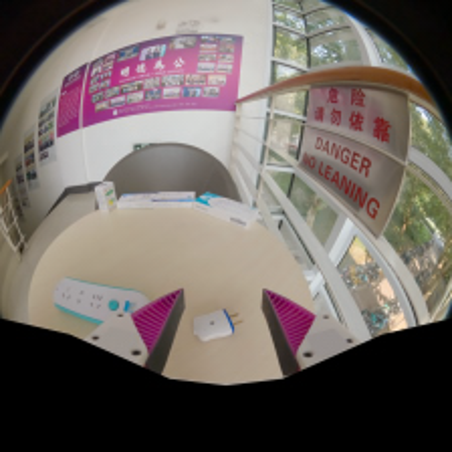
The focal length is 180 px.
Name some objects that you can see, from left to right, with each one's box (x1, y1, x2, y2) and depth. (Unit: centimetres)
small white box: [95, 182, 117, 212], 37.3 cm
gray chair: [105, 143, 240, 202], 98.2 cm
small white box: [117, 194, 153, 210], 42.5 cm
small white box: [151, 192, 196, 208], 44.5 cm
white power adapter: [194, 309, 242, 341], 20.3 cm
small white box: [194, 194, 258, 228], 41.1 cm
danger sign: [299, 127, 404, 236], 26.8 cm

